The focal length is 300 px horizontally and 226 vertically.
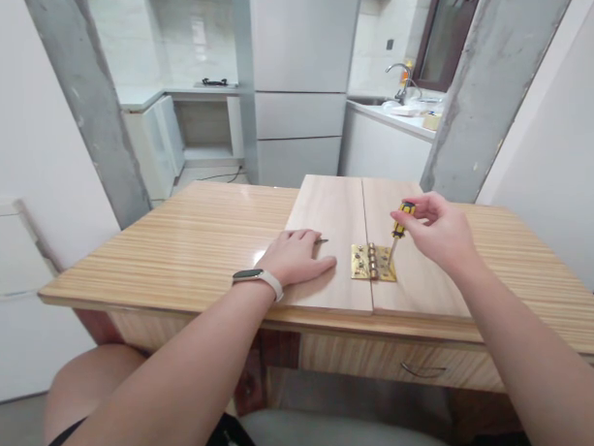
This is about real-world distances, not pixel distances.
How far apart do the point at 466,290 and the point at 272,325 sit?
275 mm

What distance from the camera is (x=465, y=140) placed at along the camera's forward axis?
816 mm

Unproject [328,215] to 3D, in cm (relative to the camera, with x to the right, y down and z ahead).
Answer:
(7.4, -2.5, 67.9)

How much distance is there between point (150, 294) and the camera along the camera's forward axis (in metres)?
0.507

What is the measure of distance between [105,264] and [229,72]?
8.428 feet

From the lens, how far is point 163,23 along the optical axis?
2.190 m

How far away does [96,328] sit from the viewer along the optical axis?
24.53 inches

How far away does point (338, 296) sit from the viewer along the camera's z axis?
0.483 m

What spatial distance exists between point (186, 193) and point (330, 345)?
0.578 meters

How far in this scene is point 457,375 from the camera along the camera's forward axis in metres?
0.514

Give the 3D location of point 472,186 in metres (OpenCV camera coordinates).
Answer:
(0.541, -0.146, 0.864)

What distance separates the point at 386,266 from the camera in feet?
1.732

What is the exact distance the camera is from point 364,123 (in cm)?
157.0

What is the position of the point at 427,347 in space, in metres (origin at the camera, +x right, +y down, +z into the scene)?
(0.190, 0.233, 0.460)

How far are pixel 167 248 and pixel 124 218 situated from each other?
0.563 ft

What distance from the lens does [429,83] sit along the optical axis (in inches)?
76.45

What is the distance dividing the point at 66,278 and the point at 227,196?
37.3 centimetres
